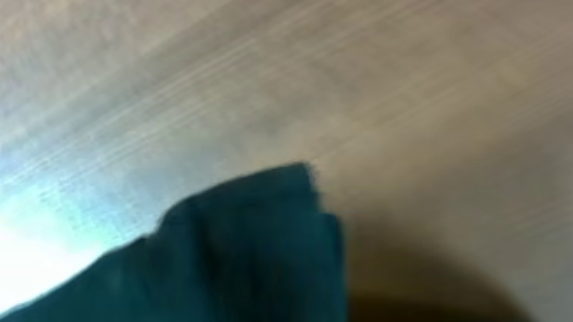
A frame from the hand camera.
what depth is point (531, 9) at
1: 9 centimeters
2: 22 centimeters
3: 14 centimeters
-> 2
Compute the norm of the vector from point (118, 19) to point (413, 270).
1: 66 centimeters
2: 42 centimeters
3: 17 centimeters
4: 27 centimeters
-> 3
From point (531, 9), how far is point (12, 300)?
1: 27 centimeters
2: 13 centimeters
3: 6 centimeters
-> 1
